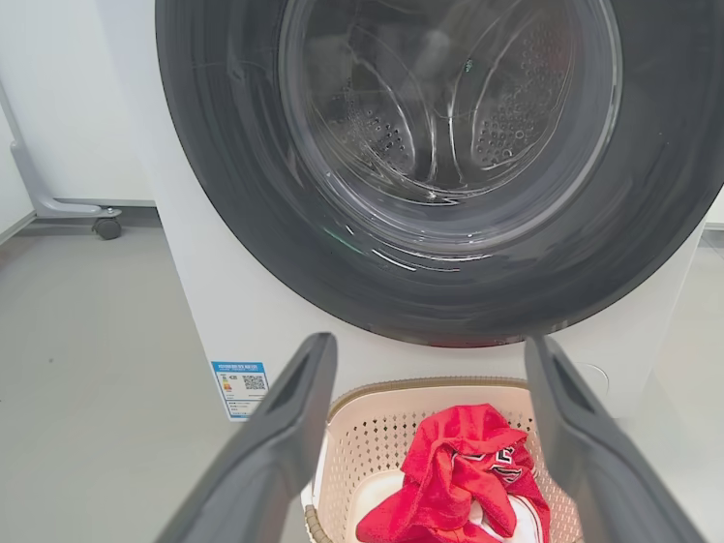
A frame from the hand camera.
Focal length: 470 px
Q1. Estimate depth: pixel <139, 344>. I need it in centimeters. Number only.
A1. 87

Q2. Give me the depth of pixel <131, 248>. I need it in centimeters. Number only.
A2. 119

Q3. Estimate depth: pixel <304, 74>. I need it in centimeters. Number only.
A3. 46

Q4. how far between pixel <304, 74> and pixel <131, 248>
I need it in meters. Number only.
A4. 0.88

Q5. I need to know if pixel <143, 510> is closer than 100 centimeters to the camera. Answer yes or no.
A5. Yes

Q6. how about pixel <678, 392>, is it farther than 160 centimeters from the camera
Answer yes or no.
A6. No

